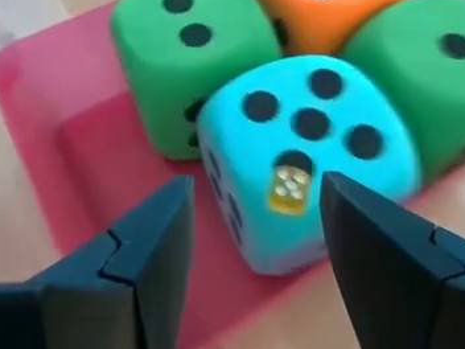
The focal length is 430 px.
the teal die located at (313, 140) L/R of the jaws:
right
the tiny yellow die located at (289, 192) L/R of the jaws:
right
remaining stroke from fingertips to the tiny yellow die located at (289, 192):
5.3 cm
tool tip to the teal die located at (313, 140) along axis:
7.1 cm
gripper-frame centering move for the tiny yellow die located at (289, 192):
1.5 cm to the right; 2.8 cm down
